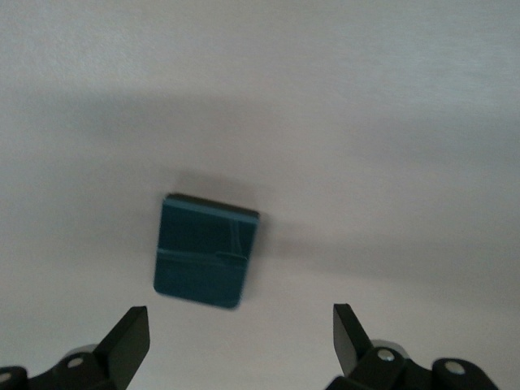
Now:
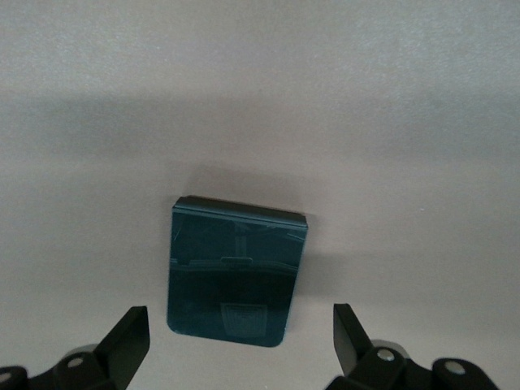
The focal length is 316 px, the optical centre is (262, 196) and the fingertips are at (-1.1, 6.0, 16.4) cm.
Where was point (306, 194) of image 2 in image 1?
[268, 197]
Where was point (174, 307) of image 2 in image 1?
[160, 277]
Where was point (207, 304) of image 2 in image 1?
[187, 275]
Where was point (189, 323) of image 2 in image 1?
[170, 288]
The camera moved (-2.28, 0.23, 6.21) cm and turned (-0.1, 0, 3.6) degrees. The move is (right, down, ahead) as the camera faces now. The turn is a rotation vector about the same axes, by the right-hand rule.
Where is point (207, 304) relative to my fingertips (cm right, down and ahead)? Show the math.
Match in image 1: (187, 275)
Lens distortion: small
Corrected for the turn = (187, 275) rotated by (0.1, 0, -3.6) degrees = (192, 279)
Shift in y = 279 - 304 = -25 px
Pixels from centre = 279 - 196 = 83 px
Depth = (focal length * move down - pixels from centre * move ahead) / shift = (316 * 0.23 - 83 * 6.21) / (-25) = (72.68 - 515.43) / (-25) = -442.75 / (-25) = 17.7 cm
Right of the camera = (x - centre x) * depth / focal length = (207 - 262) * 17.7 / 316 = -3.1 cm
Down from the camera = (y - centre y) * depth / focal length = (304 - 196) * 17.7 / 316 = 6.0 cm
From the fingertips = (right, down, depth) - fingertips = (-3.1, 6.0, 17.7) - (-1.1, 6.0, 16.4) = (-2.0, 0.0, 1.3) cm
Between the fingers? maybe
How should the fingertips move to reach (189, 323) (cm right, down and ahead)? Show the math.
Match in image 1: (170, 288)
Lens distortion: small
Corrected for the turn = (170, 288) rotated by (0.1, 0, -3.6) degrees = (176, 293)
Shift in y = 293 - 323 = -30 px
Pixels from centre = 293 - 196 = 97 px
Depth = (focal length * move down - pixels from centre * move ahead) / shift = (316 * 0.23 - 97 * 6.21) / (-30) = (72.68 - 602.37) / (-30) = -529.69 / (-30) = 17.7 cm
Right of the camera = (x - centre x) * depth / focal length = (189 - 262) * 17.7 / 316 = -4.1 cm
Down from the camera = (y - centre y) * depth / focal length = (323 - 196) * 17.7 / 316 = 7.1 cm
From the fingertips = (right, down, depth) - fingertips = (-4.1, 7.1, 17.7) - (-1.1, 6.0, 16.4) = (-3.0, 1.1, 1.3) cm
Between the fingers? maybe
